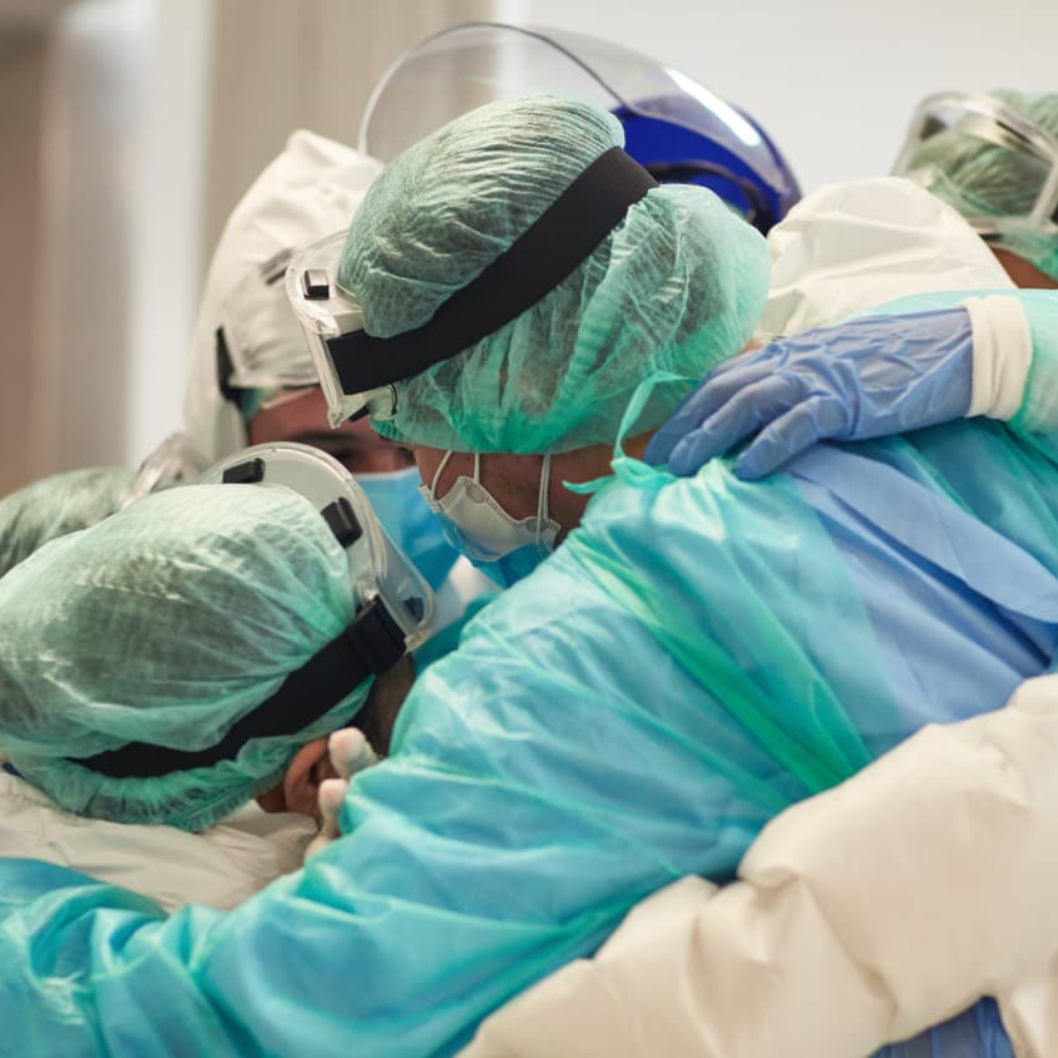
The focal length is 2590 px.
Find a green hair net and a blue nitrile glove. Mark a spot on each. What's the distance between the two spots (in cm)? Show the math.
Green hair net: at (157, 647), depth ≈ 135.1 cm
Blue nitrile glove: at (825, 391), depth ≈ 131.8 cm
Difference in the image plane ≈ 37.0 cm
Depth difference = 135.1 - 131.8 = 3.3 cm
Straight-line distance = √(difference in the image plane² + depth difference²) = √(37.0² + 3.3²) = 37.1 cm
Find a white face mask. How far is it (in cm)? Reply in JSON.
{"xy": [492, 525], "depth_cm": 149.9}
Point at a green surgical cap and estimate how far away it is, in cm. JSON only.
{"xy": [578, 322], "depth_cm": 139.3}
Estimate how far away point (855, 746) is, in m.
1.276
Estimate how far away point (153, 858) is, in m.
1.409
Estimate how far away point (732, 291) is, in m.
1.429
